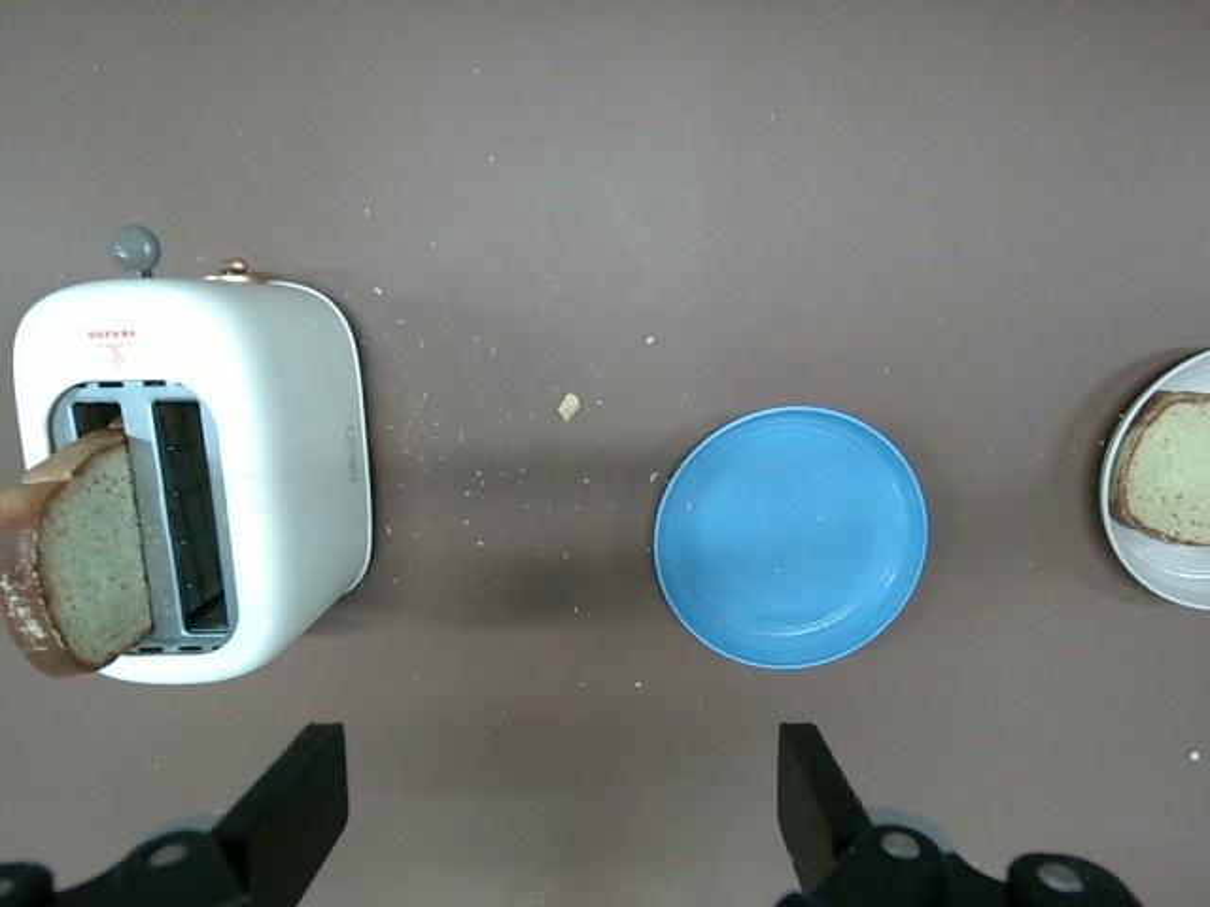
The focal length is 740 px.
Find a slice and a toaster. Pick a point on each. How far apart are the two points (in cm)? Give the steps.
Slice: pixel (72, 575), depth ~ 33.8 cm
Toaster: pixel (229, 373), depth ~ 37.4 cm
Gap across the image ~ 11.3 cm
Depth gap = 37.4 - 33.8 = 3.6 cm
Total distance = sqrt(gap across the image**2 + depth gap**2) = sqrt(11.3**2 + 3.6**2) = 11.9 cm
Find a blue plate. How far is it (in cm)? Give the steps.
Pixel: (791, 524)
Edge pixels: (694, 633), (887, 441)
Size in the image = sqrt((887 - 694)**2 + (633 - 441)**2) = 272 px
Physical size ~ 19.9 cm
Distance from the camera = focal length * physical size / size in the image = 740 * 19.9 / 272 = 54.1 cm
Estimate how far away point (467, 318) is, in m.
0.524
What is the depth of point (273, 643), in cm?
41.0
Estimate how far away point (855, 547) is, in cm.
54.9
